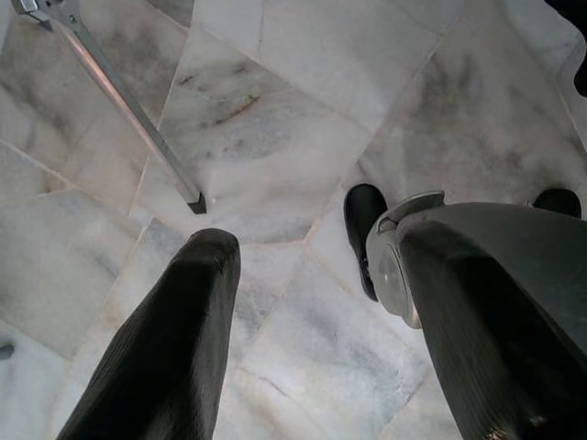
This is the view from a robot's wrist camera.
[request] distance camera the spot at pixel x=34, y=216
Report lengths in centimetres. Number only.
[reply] 68.3
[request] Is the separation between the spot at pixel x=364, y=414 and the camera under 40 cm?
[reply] No.
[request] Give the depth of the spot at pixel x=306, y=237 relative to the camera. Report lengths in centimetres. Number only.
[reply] 64.0
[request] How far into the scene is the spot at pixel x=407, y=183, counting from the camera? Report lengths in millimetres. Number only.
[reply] 618
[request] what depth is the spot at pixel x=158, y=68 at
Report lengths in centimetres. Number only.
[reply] 63.5
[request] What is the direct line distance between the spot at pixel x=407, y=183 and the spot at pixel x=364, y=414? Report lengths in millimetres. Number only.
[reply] 415
